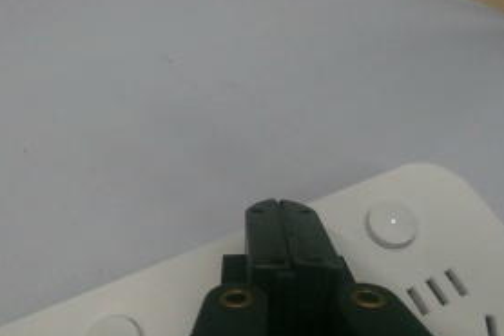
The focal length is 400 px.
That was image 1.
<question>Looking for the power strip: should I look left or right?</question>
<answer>right</answer>
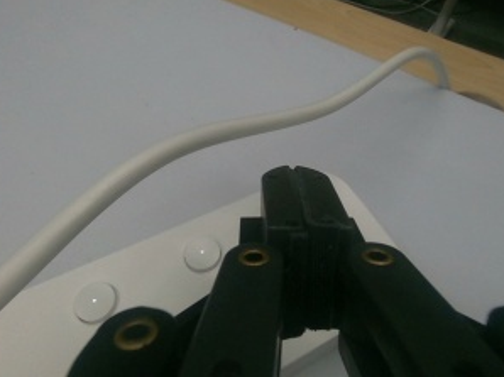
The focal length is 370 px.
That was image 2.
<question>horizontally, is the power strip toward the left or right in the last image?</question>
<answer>left</answer>
